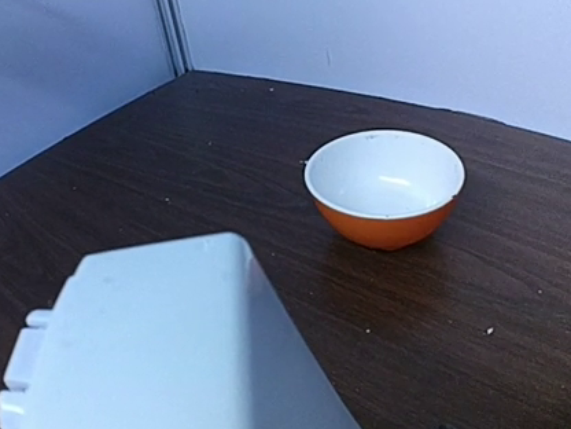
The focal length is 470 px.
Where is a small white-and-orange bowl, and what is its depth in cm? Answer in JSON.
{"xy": [386, 184], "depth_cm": 36.7}
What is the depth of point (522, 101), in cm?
44.2
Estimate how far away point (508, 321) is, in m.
0.26
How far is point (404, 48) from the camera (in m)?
0.52
